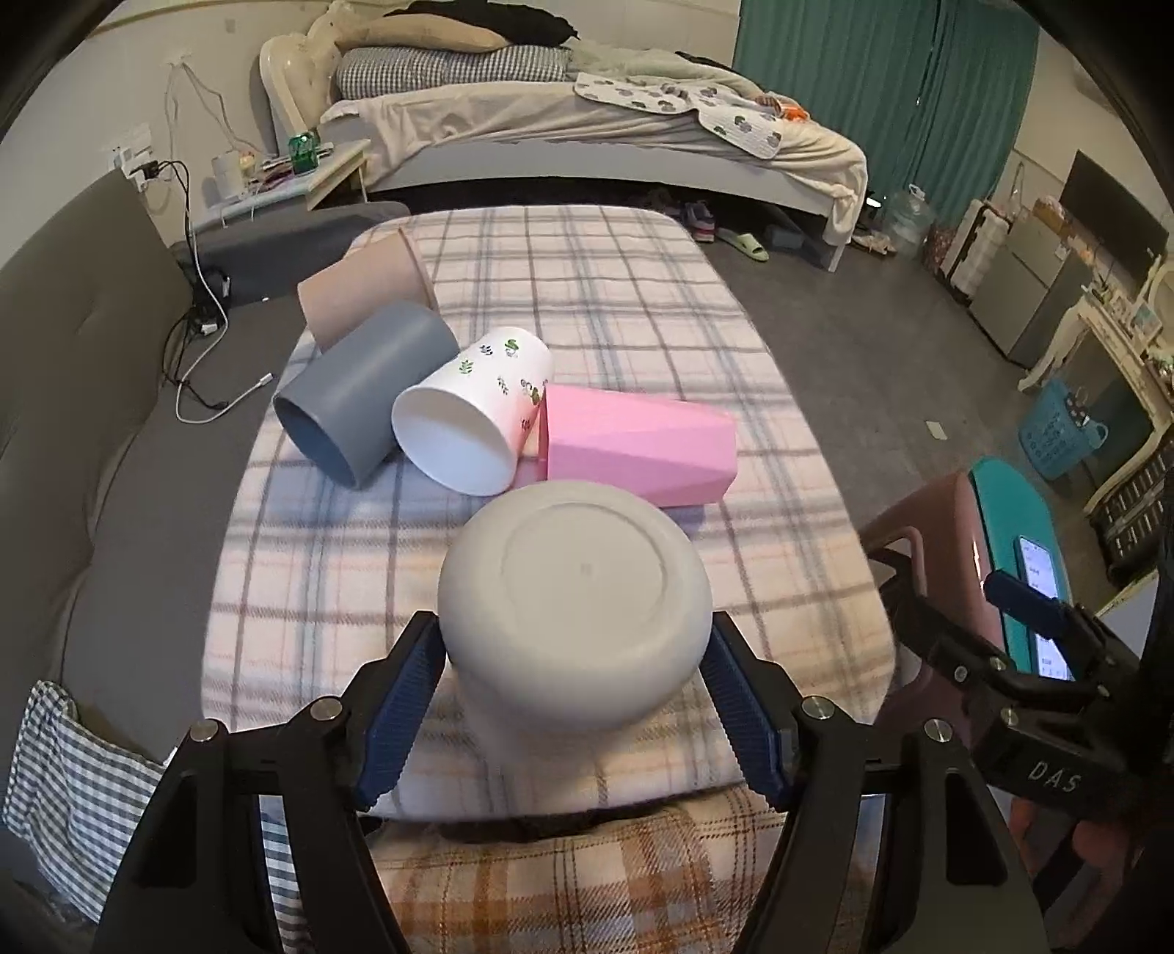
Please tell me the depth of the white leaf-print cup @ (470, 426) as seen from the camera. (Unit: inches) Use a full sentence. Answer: Looking through the camera, the white leaf-print cup @ (470, 426) is about 8.3 inches away.
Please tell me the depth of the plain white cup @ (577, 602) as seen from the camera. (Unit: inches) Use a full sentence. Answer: Looking through the camera, the plain white cup @ (577, 602) is about 3.9 inches away.
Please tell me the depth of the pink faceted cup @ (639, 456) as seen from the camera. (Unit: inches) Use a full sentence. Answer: Looking through the camera, the pink faceted cup @ (639, 456) is about 8.0 inches away.
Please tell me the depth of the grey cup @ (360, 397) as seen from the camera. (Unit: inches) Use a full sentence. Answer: Looking through the camera, the grey cup @ (360, 397) is about 8.3 inches away.
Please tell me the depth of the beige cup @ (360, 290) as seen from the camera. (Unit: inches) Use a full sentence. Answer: Looking through the camera, the beige cup @ (360, 290) is about 9.9 inches away.
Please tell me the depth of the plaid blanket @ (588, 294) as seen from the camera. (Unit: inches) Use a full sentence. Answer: Looking through the camera, the plaid blanket @ (588, 294) is about 14.3 inches away.
